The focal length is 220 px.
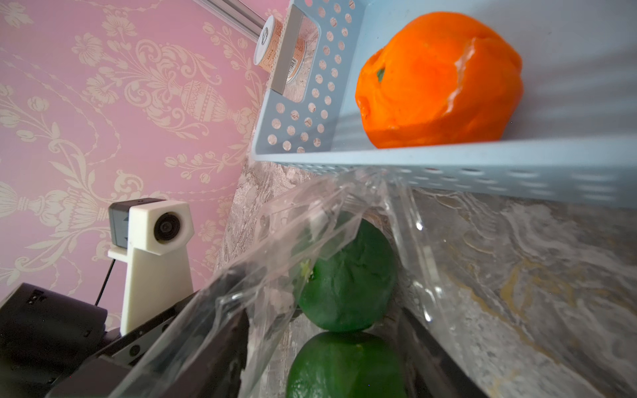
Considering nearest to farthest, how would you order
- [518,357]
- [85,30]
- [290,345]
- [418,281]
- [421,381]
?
[421,381] < [518,357] < [418,281] < [290,345] < [85,30]

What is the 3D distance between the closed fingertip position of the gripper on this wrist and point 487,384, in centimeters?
8.9

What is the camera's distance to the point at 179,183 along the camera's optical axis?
0.534 m

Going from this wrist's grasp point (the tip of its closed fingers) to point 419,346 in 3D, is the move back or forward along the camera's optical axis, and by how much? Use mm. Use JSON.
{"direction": "back", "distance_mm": 24}

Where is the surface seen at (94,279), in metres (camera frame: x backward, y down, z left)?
(-0.465, 0.164, 0.467)

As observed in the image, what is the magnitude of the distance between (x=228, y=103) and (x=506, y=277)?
0.623 m

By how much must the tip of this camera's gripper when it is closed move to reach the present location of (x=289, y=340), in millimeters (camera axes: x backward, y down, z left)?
(-143, 94, 31)

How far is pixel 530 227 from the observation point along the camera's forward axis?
108mm

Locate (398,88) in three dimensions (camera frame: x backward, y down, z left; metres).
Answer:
(-0.113, -0.051, -0.041)

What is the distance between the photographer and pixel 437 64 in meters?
0.101

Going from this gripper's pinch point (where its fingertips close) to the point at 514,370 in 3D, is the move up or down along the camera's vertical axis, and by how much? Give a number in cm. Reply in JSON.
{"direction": "down", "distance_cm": 2.4}

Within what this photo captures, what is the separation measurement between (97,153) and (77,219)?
0.129 metres

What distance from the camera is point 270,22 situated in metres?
0.376

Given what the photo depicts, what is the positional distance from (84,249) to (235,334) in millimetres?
577

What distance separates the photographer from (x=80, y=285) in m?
0.454

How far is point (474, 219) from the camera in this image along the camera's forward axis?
0.128 meters

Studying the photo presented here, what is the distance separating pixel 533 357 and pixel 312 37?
442 millimetres

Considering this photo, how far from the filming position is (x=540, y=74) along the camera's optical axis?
11.8 centimetres

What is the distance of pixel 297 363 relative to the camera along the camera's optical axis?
0.124m

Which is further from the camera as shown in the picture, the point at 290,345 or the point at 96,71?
the point at 96,71

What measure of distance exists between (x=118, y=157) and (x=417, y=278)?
59.5 cm

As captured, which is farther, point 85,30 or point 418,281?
point 85,30

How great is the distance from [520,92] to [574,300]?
87mm

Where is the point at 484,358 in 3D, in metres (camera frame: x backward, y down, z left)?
(-0.111, 0.075, -0.083)

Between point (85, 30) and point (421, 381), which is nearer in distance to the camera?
point (421, 381)

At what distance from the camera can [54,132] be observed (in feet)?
1.367

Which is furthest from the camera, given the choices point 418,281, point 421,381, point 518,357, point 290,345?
point 290,345
